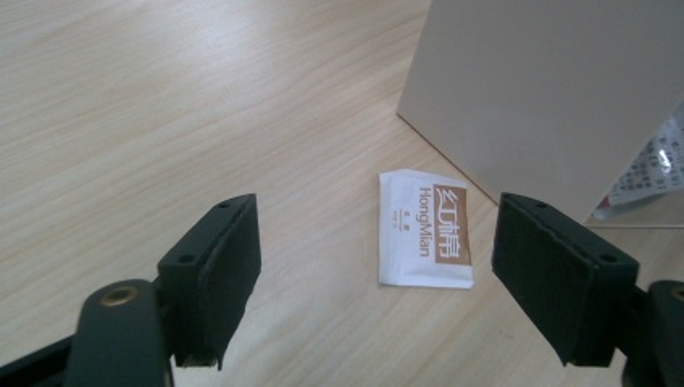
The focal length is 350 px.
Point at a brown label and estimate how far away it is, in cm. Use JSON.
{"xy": [452, 252], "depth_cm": 18.0}
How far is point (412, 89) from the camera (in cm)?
20.6
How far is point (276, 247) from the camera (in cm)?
17.6
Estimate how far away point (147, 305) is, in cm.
6.2
